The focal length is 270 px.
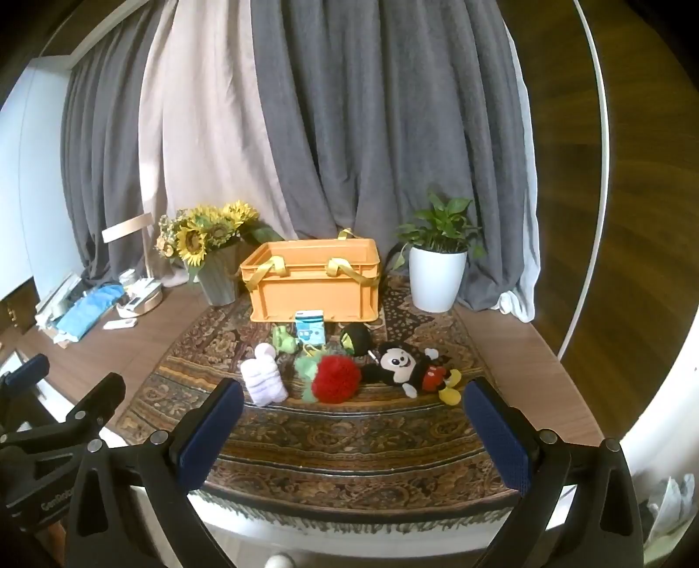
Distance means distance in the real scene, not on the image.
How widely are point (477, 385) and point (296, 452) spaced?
30.7cm

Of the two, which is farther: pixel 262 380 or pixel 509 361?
pixel 509 361

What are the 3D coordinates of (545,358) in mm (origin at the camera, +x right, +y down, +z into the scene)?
(407, 124, 458)

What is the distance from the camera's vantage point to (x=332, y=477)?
0.284 meters

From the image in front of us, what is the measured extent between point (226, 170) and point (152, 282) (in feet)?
1.463

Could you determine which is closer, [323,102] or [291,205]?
[323,102]

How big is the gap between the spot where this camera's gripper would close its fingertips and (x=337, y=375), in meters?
0.265

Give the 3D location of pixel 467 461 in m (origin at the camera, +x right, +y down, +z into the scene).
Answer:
(0.150, 0.212, 0.288)

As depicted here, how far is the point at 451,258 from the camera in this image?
0.557 meters

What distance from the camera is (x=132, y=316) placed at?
611 millimetres

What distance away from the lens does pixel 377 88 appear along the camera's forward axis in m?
0.495

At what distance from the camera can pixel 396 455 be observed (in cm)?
31.0

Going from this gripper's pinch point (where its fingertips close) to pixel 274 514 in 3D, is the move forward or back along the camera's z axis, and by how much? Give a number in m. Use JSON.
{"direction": "forward", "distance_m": 0.103}

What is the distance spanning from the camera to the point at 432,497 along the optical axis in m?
0.249

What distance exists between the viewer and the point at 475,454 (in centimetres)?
29.5

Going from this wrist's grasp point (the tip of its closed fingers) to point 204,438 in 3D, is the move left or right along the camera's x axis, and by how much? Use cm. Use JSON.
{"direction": "left", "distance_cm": 5.0}

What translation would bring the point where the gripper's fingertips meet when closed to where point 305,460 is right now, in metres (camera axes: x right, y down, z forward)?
(-0.065, 0.173, 0.176)

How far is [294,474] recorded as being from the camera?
0.934 feet

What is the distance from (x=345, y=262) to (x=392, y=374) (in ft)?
0.753

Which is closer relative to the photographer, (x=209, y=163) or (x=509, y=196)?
(x=509, y=196)

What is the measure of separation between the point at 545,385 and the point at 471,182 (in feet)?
1.569

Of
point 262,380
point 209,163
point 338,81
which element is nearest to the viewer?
point 262,380

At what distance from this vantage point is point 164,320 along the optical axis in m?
0.621

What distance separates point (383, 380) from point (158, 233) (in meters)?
0.893

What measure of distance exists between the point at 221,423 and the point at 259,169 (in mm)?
766

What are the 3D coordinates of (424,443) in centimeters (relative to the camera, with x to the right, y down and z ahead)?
(9.8, 19.6, 32.4)

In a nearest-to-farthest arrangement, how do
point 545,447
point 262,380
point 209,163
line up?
1. point 545,447
2. point 262,380
3. point 209,163
